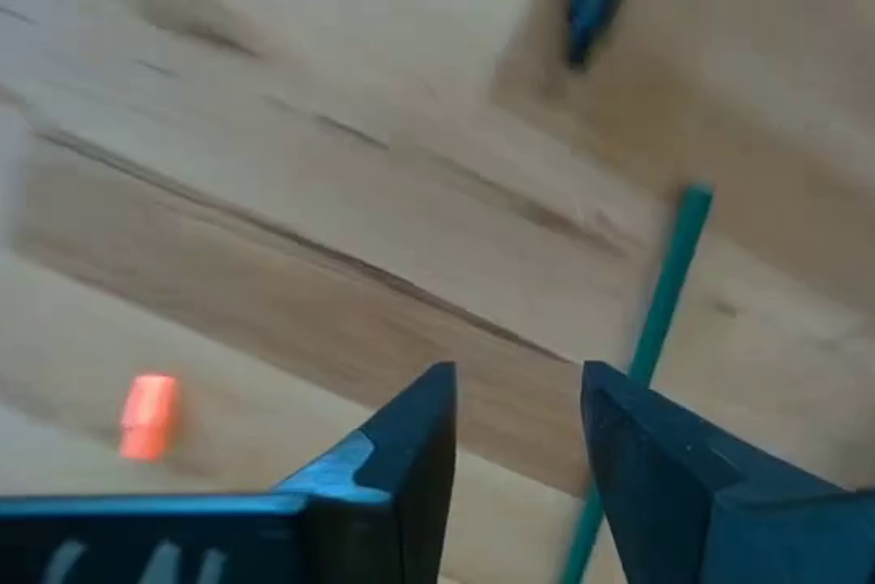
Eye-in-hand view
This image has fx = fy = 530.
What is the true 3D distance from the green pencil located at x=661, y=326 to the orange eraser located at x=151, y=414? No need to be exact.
As the crow flies, the green pencil to the orange eraser is 16 centimetres.
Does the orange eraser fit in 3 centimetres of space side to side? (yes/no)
Yes.
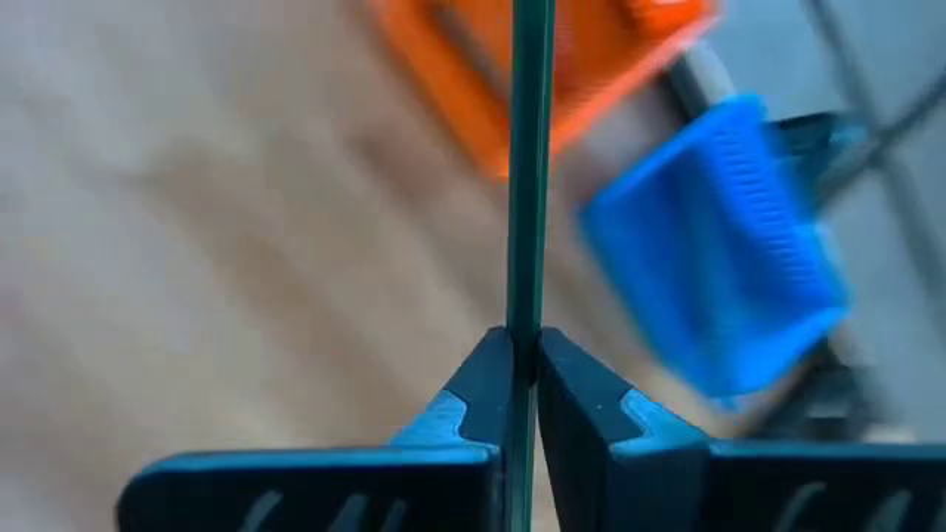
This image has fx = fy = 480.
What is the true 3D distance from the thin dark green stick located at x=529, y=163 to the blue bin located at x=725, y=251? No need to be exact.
As the crow flies, the thin dark green stick to the blue bin is 29 centimetres.
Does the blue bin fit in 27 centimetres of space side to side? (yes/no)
Yes.
